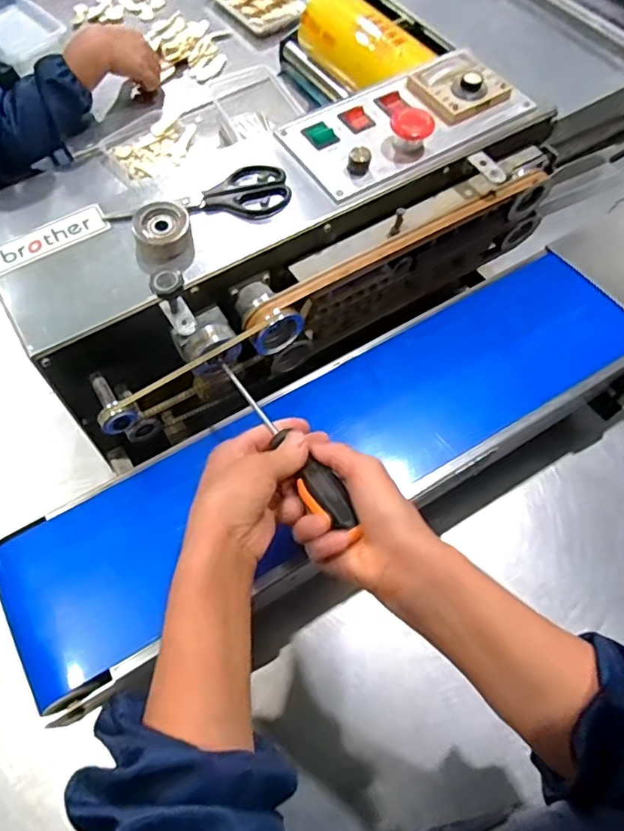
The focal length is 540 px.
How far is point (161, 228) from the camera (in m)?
0.453
